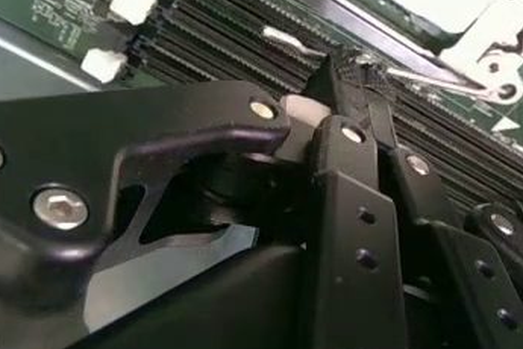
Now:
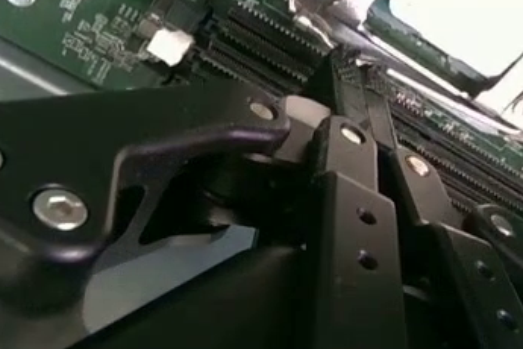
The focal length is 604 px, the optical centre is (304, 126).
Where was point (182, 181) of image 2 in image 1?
on the gripper
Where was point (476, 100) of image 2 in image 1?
[440, 59]
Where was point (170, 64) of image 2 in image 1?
[134, 24]
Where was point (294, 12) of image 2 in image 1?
out of view
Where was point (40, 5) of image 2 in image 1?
out of view
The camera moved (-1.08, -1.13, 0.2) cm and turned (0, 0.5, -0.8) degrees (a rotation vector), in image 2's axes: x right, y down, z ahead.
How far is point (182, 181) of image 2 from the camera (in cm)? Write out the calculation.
In image 1: it moves with the camera, so can't triangulate
Estimated depth ≈ 10.6 cm
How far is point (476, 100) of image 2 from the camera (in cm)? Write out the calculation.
In image 1: (440, 59)
Lens distortion: small
Corrected for the turn = (440, 59) rotated by (0, -0.5, 0.8) degrees = (435, 61)
Disparity in x = 435 − 476 = -41 px
Pixels from centre = 435 − 304 = 131 px
Depth = (focal length × move right − pixels from centre × move ahead) / disparity = (604 × (-1.08) − 131 × 0.2) / (-41) = (-652.32 − 26.2) / (-41) = -678.52 / (-41) = 16.5 cm
